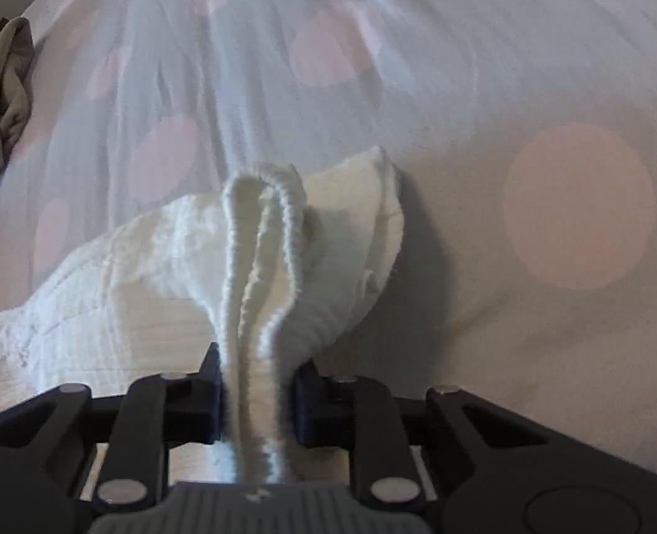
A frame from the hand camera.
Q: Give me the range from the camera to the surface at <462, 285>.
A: Approx. 19.3 centimetres.
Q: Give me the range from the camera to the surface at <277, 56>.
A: Approx. 29.5 centimetres.
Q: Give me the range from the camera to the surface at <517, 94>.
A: Approx. 20.4 centimetres.
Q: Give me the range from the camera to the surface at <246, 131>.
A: Approx. 28.6 centimetres.
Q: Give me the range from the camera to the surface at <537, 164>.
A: Approx. 19.1 centimetres.
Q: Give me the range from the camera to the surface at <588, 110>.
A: Approx. 18.4 centimetres.
